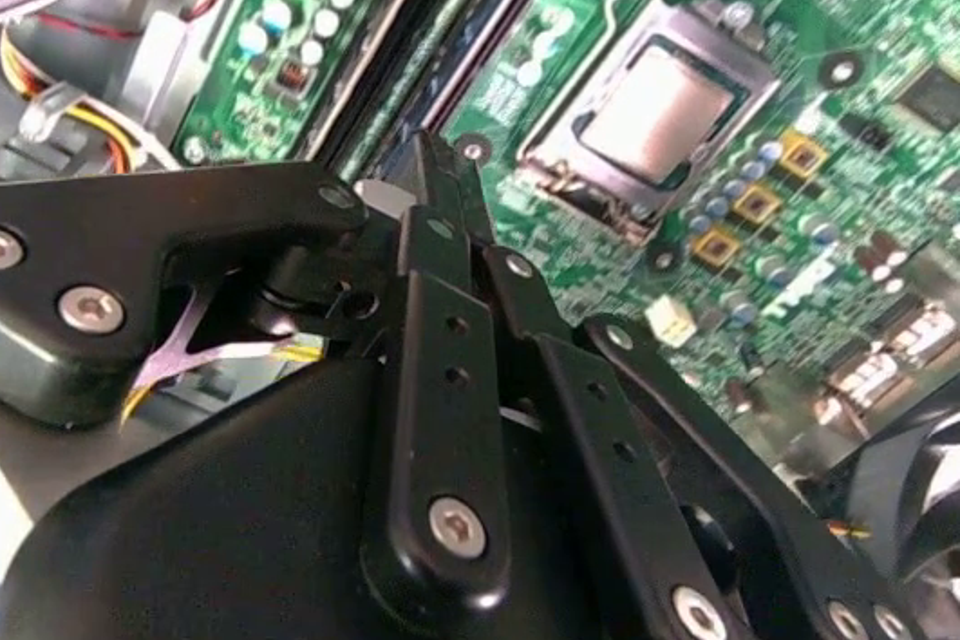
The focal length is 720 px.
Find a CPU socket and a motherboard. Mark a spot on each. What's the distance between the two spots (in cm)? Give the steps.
CPU socket: at (624, 141), depth: about 20.9 cm
Motherboard: at (709, 123), depth: about 20.4 cm
Offset across the image: about 2.3 cm
Depth offset = 20.9 - 20.4 = 0.5 cm
Total distance = sqrt(offset across the image^2 + depth offset^2) = sqrt(2.3^2 + 0.5^2) = 2.4 cm
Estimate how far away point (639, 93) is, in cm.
20.1
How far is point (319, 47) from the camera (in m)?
0.193
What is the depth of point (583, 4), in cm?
19.5
